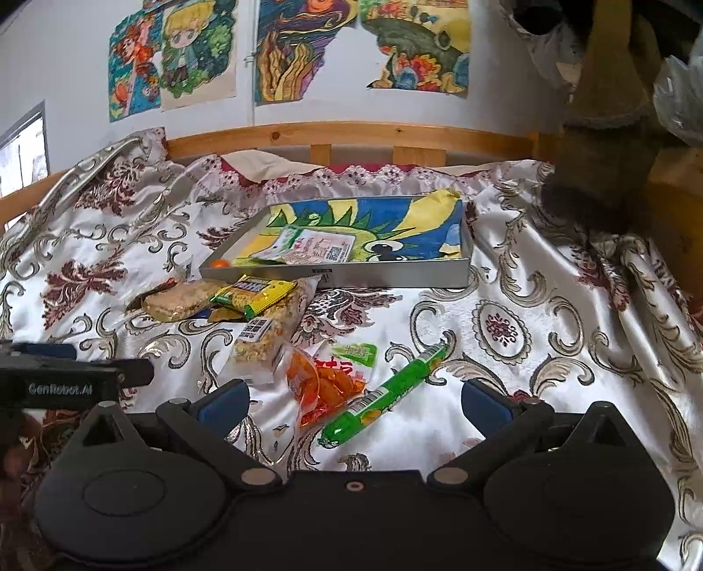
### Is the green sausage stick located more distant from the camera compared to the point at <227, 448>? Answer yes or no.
Yes.

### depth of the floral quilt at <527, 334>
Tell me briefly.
Somewhere near 0.296 metres.

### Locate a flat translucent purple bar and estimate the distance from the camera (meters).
I can't find the flat translucent purple bar in this picture.

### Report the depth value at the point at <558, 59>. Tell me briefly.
Somewhere near 0.355 metres.

